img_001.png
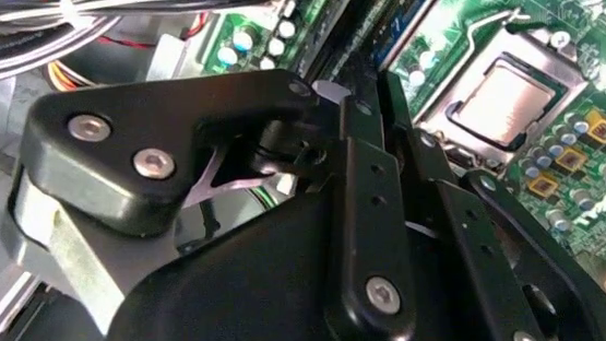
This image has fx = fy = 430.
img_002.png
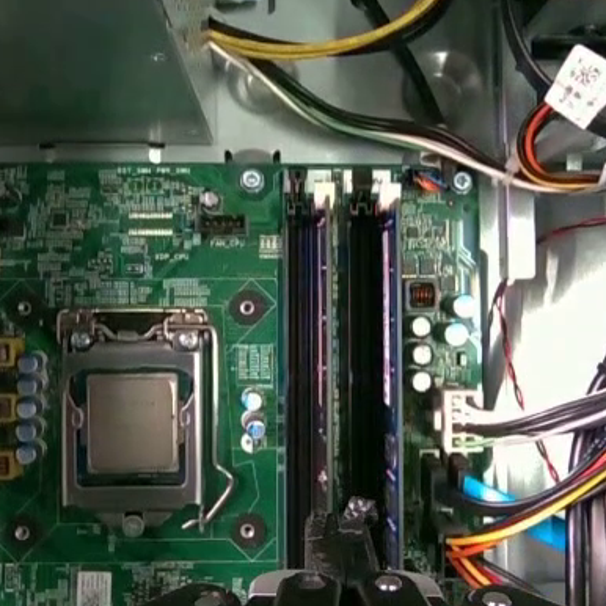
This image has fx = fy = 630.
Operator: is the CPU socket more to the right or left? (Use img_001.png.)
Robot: Right
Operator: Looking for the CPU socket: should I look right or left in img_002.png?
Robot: Left
